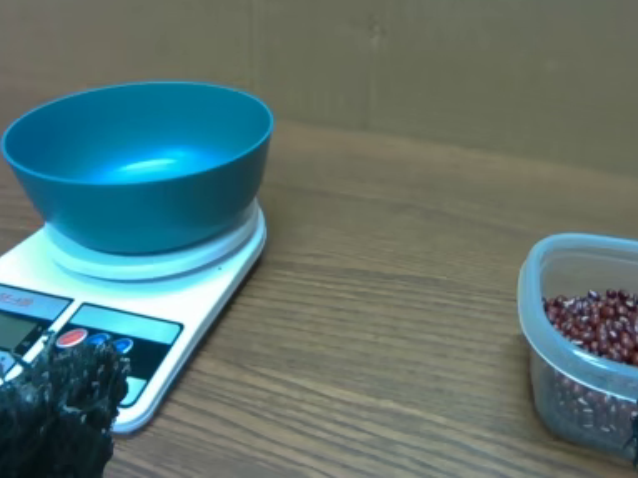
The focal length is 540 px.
fingertip-to-blue bowl @ 135,155 distance: 39.2 cm.
the white scale @ 135,302 horizontal offset from tool tip: 15.4 cm left.
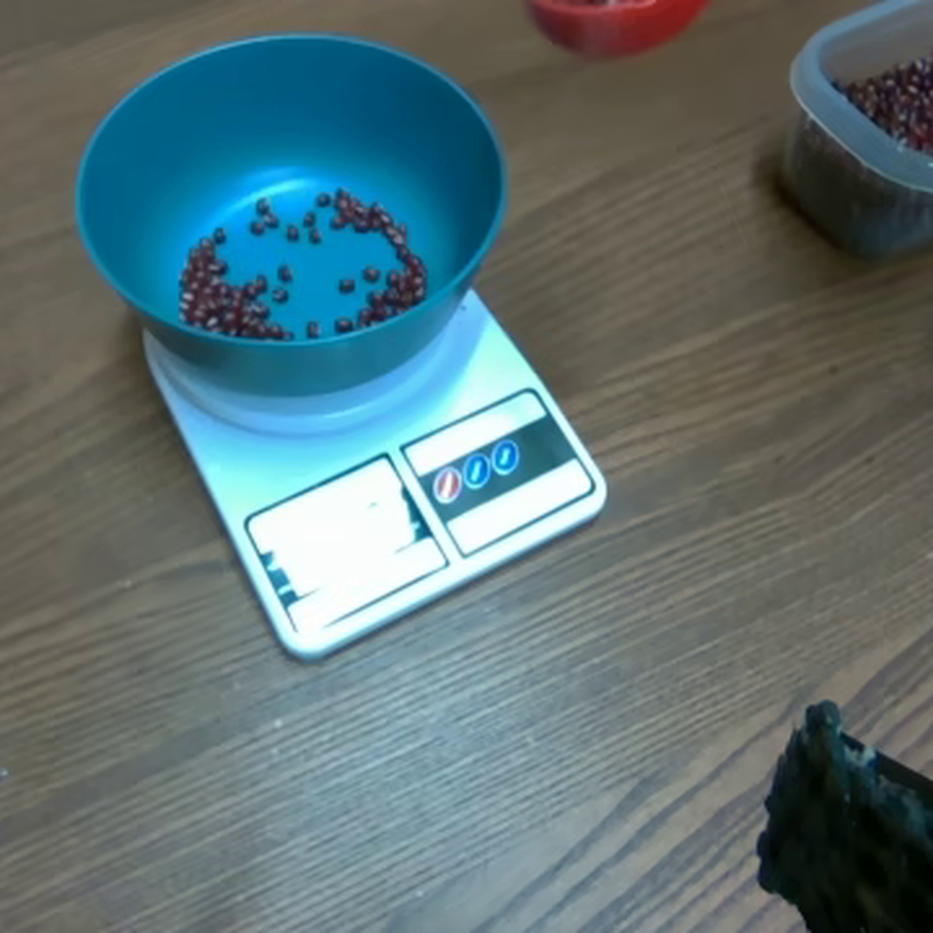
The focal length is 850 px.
fingertip-to-blue bowl @ 286,117 distance: 35.6 cm.
